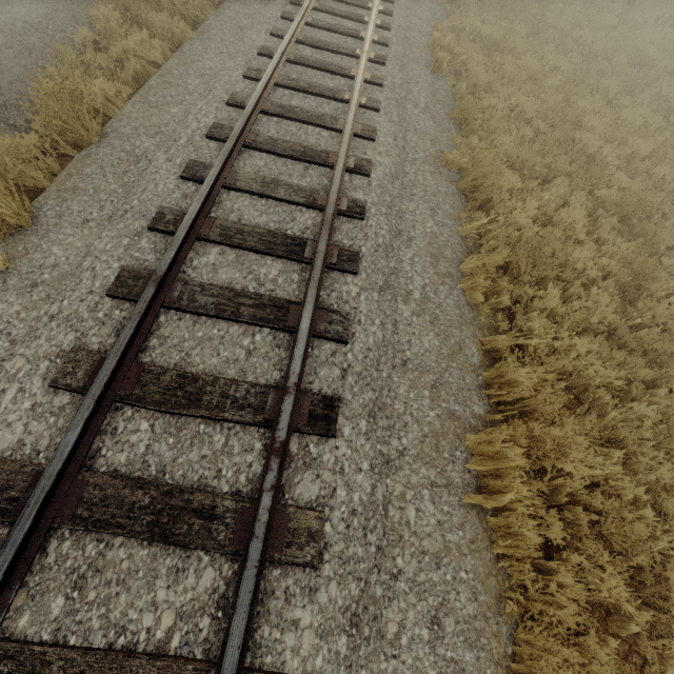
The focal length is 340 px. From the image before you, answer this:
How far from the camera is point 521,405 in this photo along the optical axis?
4.01 m

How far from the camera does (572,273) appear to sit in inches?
220

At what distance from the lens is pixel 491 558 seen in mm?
3064

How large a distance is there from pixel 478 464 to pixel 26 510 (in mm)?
3622

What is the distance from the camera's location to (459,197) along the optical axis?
18.9ft

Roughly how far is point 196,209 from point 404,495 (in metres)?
3.79

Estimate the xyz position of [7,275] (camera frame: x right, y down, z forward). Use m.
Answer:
(-3.45, -0.65, 3.53)

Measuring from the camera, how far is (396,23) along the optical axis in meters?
8.56

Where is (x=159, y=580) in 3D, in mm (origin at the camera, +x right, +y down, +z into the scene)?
(-1256, 1725, 2385)

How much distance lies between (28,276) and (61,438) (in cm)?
210

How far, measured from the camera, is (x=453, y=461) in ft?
10.9

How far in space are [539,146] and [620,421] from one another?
548 centimetres

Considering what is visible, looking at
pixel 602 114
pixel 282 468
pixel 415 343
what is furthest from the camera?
pixel 602 114

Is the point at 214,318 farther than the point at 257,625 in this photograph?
Yes

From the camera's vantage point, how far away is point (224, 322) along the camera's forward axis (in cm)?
349

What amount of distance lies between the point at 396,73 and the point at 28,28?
7.71m

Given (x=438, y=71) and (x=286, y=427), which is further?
(x=438, y=71)

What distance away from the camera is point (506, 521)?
313 centimetres

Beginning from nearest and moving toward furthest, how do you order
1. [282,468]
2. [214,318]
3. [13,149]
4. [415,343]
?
[282,468], [214,318], [415,343], [13,149]

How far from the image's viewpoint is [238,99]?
553 cm

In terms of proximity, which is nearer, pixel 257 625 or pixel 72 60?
pixel 257 625

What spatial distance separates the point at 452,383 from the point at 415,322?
33.1 inches

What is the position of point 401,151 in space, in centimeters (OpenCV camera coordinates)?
(113, -324, 587)
